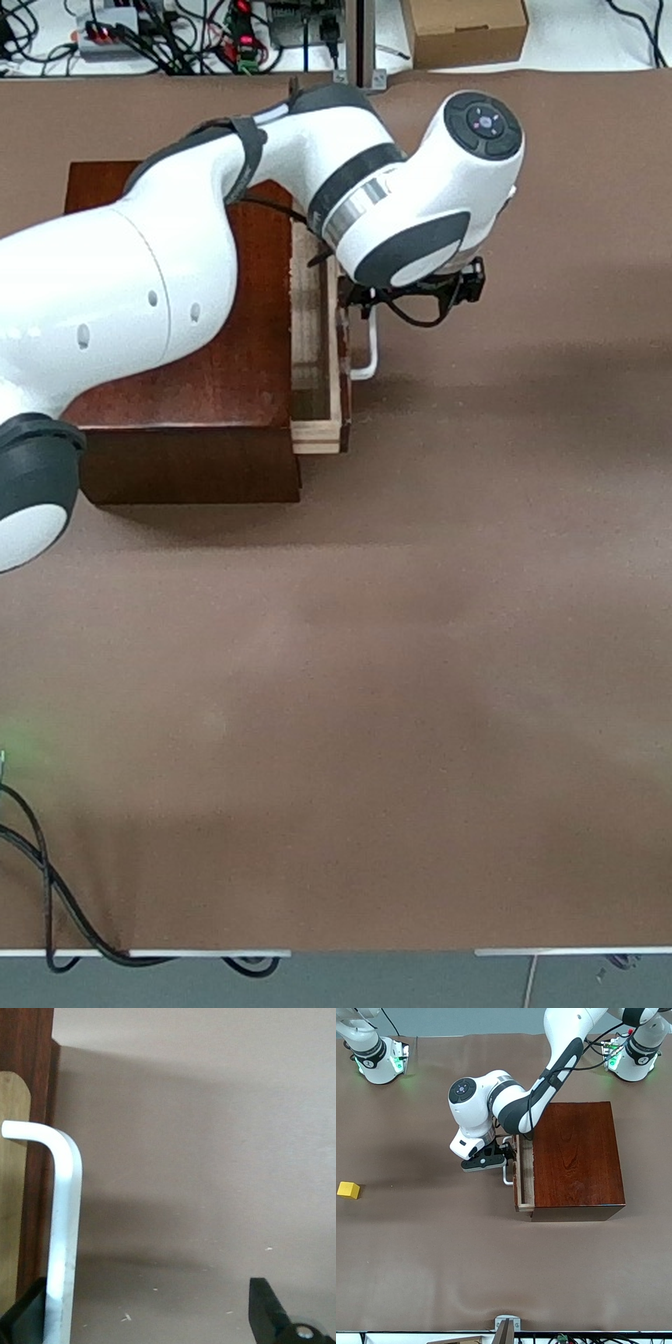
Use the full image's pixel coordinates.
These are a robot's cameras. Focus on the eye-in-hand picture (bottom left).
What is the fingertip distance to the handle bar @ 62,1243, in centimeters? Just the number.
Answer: 5.7
